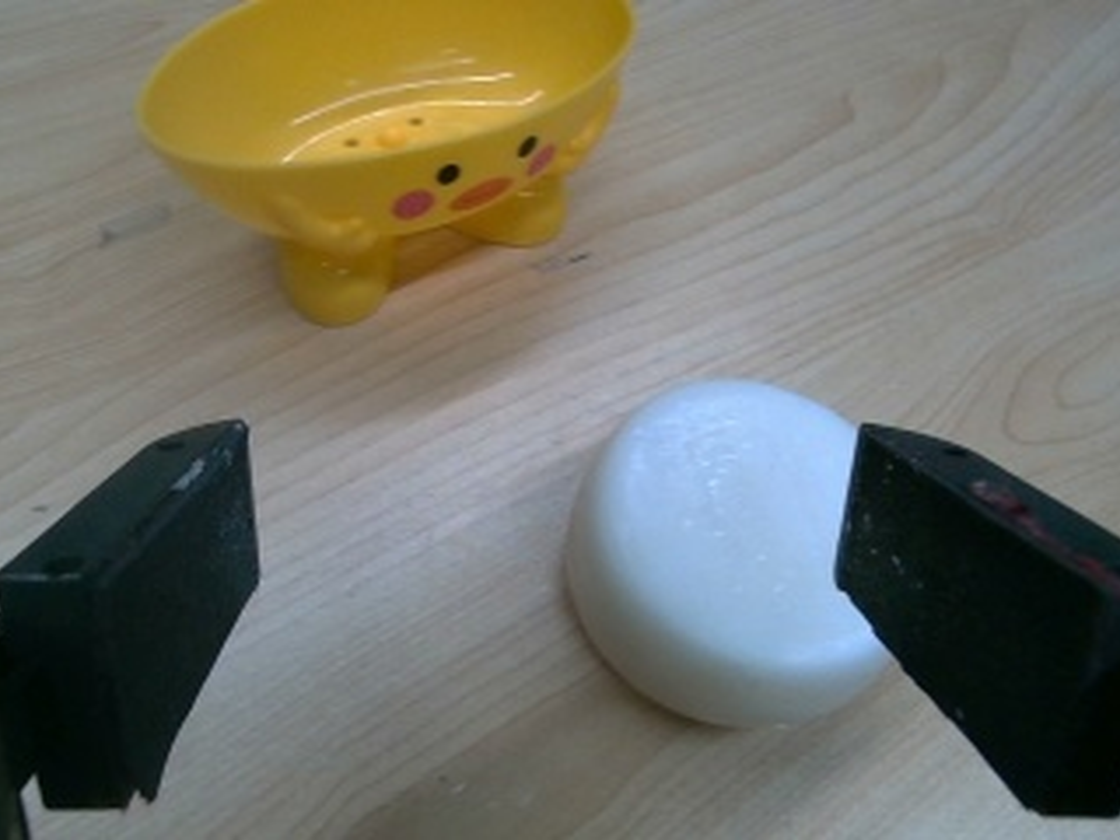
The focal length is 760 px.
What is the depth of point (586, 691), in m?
0.155
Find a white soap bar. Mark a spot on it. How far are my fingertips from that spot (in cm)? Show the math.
Where the fingertips would meet: at (541, 471), depth ~ 11.4 cm
White soap bar: at (715, 547), depth ~ 13.8 cm
Ahead = object depth - fingertip depth = 13.8 - 11.4 = 2.4 cm
Right of the fingertips ~ 3.4 cm
Down from the fingertips ~ 1.6 cm
Total distance = sqrt(ahead**2 + right**2 + down**2) = sqrt(2.4**2 + 3.4**2 + 1.6**2) = 4.5 cm
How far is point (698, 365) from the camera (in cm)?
20.4
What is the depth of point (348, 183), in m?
0.161
